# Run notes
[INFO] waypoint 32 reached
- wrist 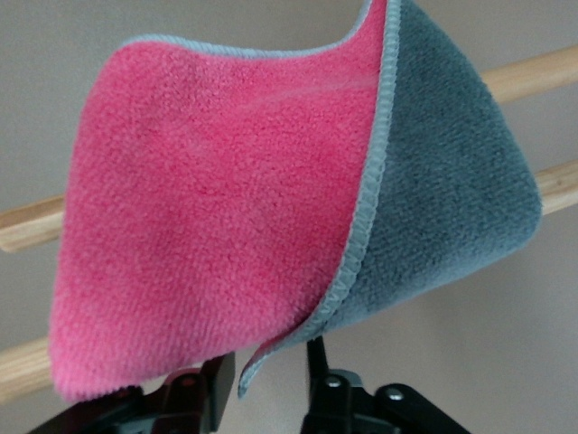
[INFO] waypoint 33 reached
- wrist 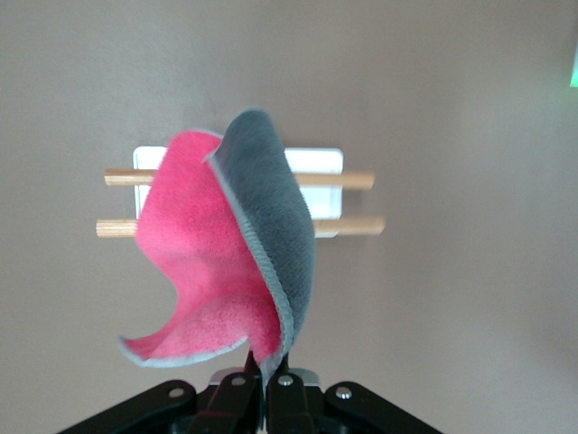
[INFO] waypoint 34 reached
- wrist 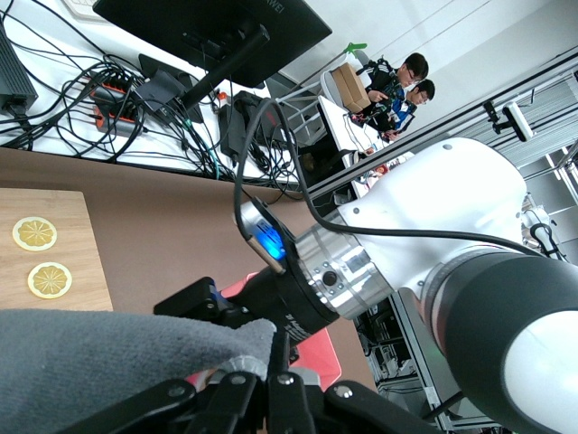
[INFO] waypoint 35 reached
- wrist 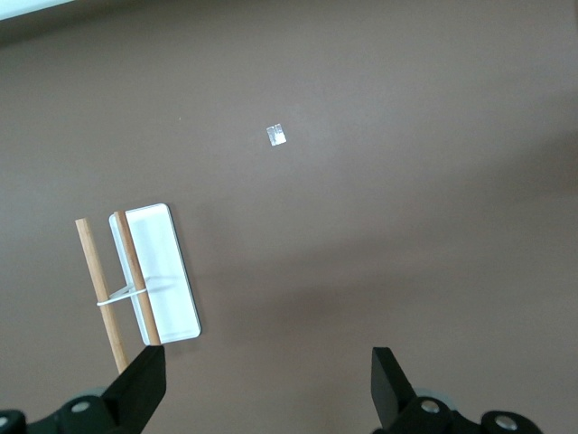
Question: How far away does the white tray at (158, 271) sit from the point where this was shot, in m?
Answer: 0.604

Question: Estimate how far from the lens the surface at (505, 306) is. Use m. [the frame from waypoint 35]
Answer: 0.579

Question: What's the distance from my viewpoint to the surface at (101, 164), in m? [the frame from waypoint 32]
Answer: 0.100

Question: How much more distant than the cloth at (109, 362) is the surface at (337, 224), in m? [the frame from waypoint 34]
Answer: 0.153

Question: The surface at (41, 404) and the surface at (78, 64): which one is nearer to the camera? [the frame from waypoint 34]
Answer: surface at (41, 404)

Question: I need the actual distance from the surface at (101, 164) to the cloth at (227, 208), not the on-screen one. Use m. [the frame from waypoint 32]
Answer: 0.038

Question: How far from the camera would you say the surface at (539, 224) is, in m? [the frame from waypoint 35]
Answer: 0.560

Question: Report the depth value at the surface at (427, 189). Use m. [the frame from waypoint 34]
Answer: 0.271

